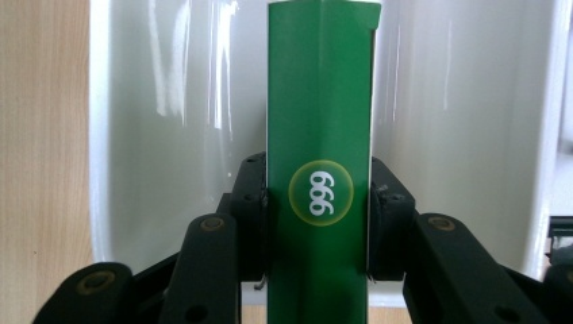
point (114, 251) depth value (metres) = 0.111
point (27, 149) depth value (metres) = 0.228
the green box near (319, 135) depth value (metres) = 0.077
point (465, 42) depth value (metres) = 0.227
point (110, 26) depth value (metres) = 0.106
